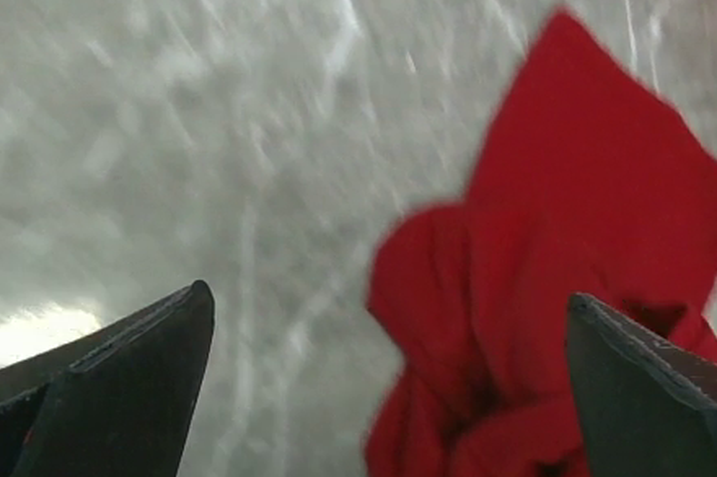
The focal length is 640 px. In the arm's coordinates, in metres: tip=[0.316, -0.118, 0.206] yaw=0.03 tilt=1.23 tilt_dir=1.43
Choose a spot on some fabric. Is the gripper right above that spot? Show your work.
Fabric: at (597, 196)
Where the gripper would land: (237, 369)
Gap right in the picture ≈ 0.227 m
Gap up in the picture ≈ 0.126 m
Picture right, in the arm's axes = (cos(yaw), sin(yaw)) = (cos(0.03), sin(0.03)) = (1.000, 0.030)
Picture up, in the arm's axes = (-sin(yaw), cos(yaw)) = (-0.030, 1.000)
Move = gap right * picture right + gap up * picture up = 0.227 * (1.000, 0.030) + 0.126 * (-0.030, 1.000) = (0.223, 0.133) m
Target = tip + move = (0.316, -0.118) + (0.223, 0.133) = (0.539, 0.015) m
Length of the move = sqrt(0.223^2 + 0.133^2) = 0.260 m
Lined up (within 0.02 m)? 0.260 >= 0.02, so no
